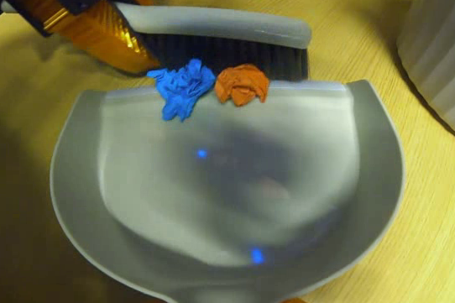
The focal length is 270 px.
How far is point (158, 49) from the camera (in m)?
0.173
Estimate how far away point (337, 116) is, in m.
0.169
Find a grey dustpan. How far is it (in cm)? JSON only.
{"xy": [228, 197], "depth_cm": 16.2}
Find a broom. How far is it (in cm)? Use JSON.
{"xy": [221, 29], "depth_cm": 14.7}
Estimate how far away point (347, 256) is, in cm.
11.1
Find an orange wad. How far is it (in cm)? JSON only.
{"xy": [242, 84], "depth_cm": 17.0}
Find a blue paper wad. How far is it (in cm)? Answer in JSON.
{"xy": [181, 88], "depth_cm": 17.7}
